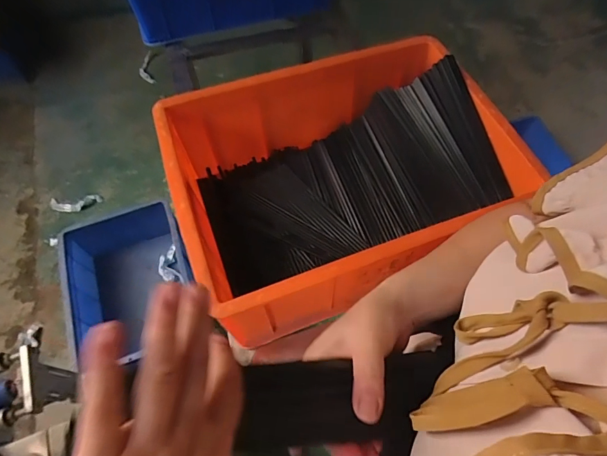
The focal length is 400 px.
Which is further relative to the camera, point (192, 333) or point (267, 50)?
point (267, 50)

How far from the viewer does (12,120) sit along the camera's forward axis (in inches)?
75.41

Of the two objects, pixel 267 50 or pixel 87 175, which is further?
pixel 87 175

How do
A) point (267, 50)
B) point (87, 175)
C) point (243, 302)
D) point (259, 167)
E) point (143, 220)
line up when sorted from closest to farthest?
point (243, 302)
point (259, 167)
point (267, 50)
point (143, 220)
point (87, 175)

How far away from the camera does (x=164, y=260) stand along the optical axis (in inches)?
57.81

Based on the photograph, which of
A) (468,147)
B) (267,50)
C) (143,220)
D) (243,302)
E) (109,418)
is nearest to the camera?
(109,418)

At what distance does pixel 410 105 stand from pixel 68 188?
1565 mm

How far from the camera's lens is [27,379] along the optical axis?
75.6 centimetres

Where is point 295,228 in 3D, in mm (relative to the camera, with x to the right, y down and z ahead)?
(-12, 0, 638)

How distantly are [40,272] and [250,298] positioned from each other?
143.6 cm

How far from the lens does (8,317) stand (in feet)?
4.753

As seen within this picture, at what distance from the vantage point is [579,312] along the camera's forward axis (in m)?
0.191

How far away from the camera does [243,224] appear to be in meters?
0.636

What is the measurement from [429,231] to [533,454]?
1.166 feet

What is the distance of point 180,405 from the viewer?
7.79 inches

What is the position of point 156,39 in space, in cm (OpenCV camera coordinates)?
(-33.3, -43.0, 92.9)

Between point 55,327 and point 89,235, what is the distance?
1.146 ft

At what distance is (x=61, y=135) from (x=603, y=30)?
2.697 m

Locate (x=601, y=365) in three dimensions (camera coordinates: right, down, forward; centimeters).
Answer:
(14.6, 6.7, 18.5)

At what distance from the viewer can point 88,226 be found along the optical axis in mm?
1400

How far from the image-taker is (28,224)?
1.628m

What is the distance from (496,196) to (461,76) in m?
0.194

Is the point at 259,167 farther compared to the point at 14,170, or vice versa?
the point at 14,170
